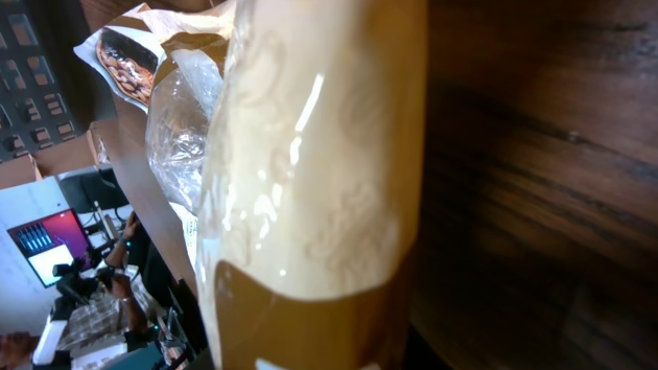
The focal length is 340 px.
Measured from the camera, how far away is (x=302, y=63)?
5.3 centimetres

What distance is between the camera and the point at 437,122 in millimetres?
70

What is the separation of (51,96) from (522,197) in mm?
434

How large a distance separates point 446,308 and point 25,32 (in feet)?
1.39

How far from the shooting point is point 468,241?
7.4 centimetres

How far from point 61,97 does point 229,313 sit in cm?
40.1

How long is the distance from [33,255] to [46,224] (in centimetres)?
26.6

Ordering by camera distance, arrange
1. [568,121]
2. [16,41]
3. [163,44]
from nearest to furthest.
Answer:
[568,121]
[163,44]
[16,41]

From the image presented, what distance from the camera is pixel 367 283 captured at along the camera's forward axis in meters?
0.06

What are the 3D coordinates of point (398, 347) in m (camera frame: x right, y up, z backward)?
(0.014, -0.033, -0.069)

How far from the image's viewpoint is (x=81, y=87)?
35.7 cm

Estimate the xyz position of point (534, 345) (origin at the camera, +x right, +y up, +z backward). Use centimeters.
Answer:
(4.2, -3.3, -6.9)

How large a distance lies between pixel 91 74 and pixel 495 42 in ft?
1.40

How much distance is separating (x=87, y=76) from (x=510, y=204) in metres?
0.43

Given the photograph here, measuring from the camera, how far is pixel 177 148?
0.12 m

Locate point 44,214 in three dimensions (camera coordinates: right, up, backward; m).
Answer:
(-2.216, -0.232, -2.586)

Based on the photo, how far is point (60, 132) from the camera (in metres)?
0.36

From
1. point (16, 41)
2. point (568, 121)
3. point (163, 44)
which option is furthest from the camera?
point (16, 41)

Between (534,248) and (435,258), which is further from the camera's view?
(435,258)

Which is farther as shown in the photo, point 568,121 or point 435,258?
point 435,258

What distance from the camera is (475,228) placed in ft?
0.23

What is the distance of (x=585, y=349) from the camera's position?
0.06 m

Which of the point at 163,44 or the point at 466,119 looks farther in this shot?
the point at 163,44
